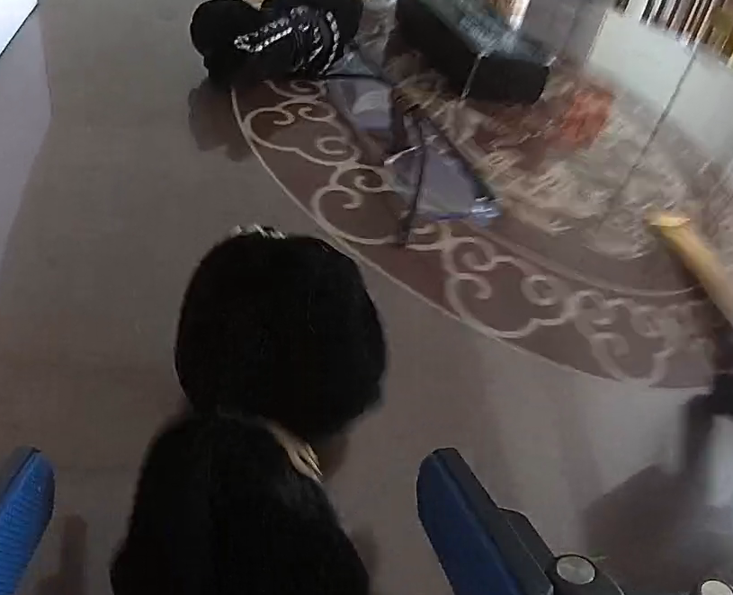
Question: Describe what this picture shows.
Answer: A gripper with blue jaws is over a shiny brownish surface with a pale swirl design, where fuzzy black items, a pair of glasses and a dark box-like object are lying.

Question: Let me check the distance from the dark table seen at (x=29, y=315) to point (x=47, y=576). In mm, please. Just the number.
Answer: 82

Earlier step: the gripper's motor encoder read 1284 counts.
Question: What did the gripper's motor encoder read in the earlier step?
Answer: 1284 counts

Question: Which one is less deep in the scene, point (x=75, y=209) or the dark table seen at (x=29, y=315)?
Answer: dark table seen at (x=29, y=315)

Question: how much behind point (x=230, y=559) is point (x=606, y=432)
In mm, please. Just the number.
Answer: 86

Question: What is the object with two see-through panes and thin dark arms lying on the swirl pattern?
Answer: a pair of glasses

